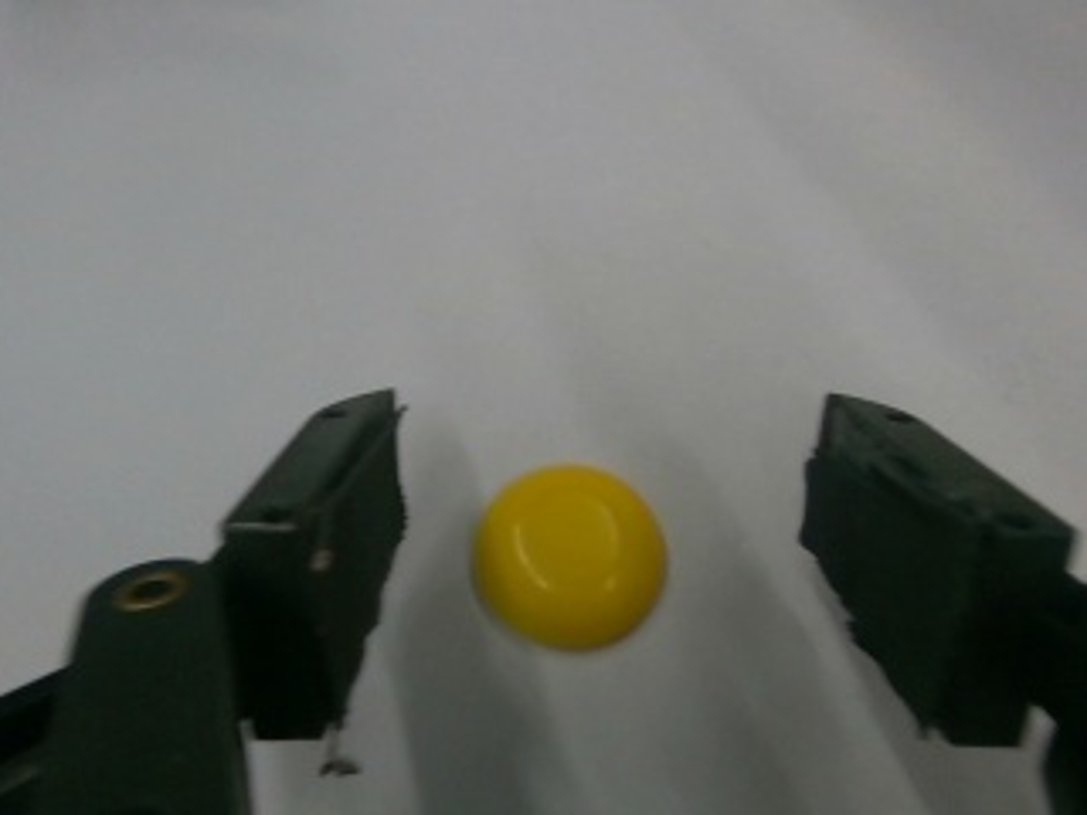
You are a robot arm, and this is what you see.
Operator: Could a parallel gripper set to 7 centimeters close around the small yellow dome? Answer yes or no.
Robot: Yes
Operator: How far away from the viewer does the small yellow dome sit?
Robot: 11.0 centimeters.
